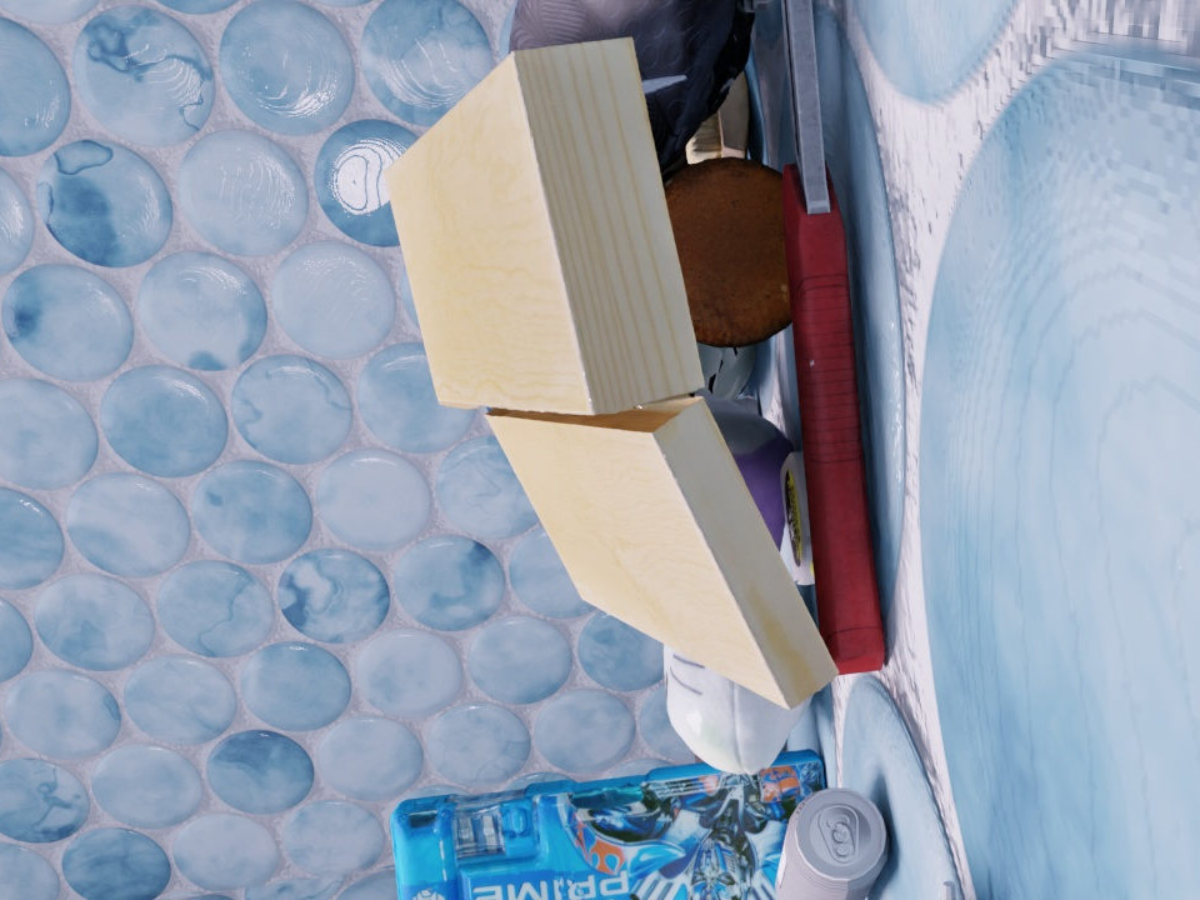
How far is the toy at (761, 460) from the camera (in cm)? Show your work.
Edge pixels: (722, 399), (737, 774)
Real size ≈ 21.1 cm
Apparent size = √((737 - 722)² + (774 - 399)²) = 375 px
Focal length ≈ 1150 px
Distance from the camera = focal length · real size / apparent size = 1150 · 21.1 / 375 = 64.7 cm
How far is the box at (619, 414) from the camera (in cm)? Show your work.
Edge pixels: (560, 46), (771, 703)
Real size ≈ 30.5 cm
Apparent size = √((771 - 560)² + (703 - 46)²) = 690 px
Distance from the camera = focal length · real size / apparent size = 1150 · 30.5 / 690 = 50.8 cm
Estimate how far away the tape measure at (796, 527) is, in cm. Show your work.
Edge pixels: (788, 454), (800, 586)
Real size ≈ 6.4 cm
Apparent size = √((800 - 788)² + (586 - 454)²) = 133 px
Distance from the camera = focal length · real size / apparent size = 1150 · 6.4 / 133 = 55.3 cm
